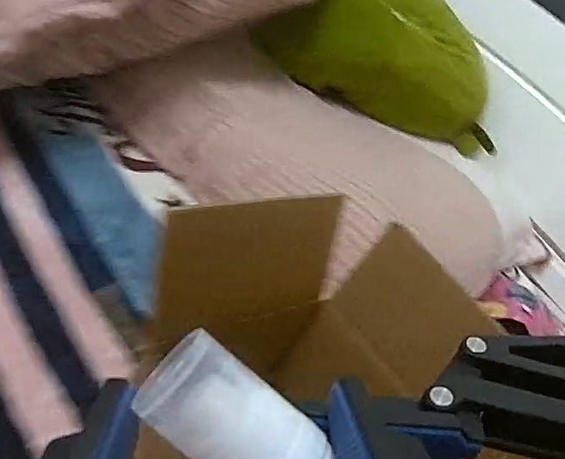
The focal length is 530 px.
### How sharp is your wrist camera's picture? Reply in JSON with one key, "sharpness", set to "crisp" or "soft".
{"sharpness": "soft"}

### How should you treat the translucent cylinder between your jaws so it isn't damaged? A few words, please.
Grip gently; avoid crushing it

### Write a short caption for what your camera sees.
Gripper holding a cylinder over an open box

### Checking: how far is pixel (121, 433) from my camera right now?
about 3.8 in

